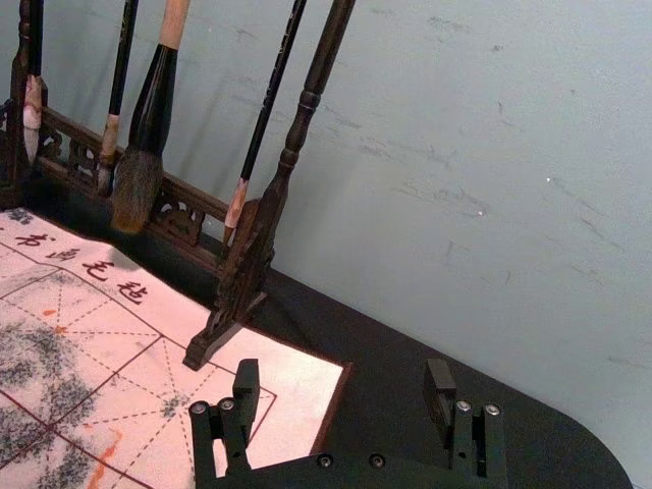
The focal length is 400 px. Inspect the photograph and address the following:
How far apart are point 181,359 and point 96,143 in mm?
188

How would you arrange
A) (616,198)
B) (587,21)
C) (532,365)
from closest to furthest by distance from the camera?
(587,21)
(616,198)
(532,365)

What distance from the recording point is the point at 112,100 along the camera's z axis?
11.65 inches

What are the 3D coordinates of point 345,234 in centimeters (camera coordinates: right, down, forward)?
(2.3, -1.0, 41.7)

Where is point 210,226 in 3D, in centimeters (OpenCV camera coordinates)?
(-12.1, -1.9, 43.1)

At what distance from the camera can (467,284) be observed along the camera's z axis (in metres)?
0.400

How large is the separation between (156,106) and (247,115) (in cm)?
14.8

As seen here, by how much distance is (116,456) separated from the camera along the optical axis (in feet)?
0.732

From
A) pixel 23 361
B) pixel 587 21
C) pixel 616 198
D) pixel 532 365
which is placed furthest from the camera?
pixel 532 365

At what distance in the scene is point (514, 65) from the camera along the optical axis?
1.080ft

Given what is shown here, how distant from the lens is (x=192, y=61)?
409 mm

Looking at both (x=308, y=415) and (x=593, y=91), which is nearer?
(x=308, y=415)

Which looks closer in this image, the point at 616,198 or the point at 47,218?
the point at 616,198

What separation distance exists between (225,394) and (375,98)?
0.280 meters

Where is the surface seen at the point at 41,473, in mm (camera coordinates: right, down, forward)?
(-145, 117, 204)

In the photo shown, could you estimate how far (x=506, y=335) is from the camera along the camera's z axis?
40.6 cm

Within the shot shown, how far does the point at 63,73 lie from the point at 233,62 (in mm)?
219

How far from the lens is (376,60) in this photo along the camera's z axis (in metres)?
0.357

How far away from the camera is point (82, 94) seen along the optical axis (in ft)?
1.508

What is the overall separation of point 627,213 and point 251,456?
1.177 ft

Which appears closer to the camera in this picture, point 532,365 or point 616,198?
point 616,198

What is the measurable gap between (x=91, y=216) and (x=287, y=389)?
10.81 inches

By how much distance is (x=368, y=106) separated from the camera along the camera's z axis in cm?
37.1
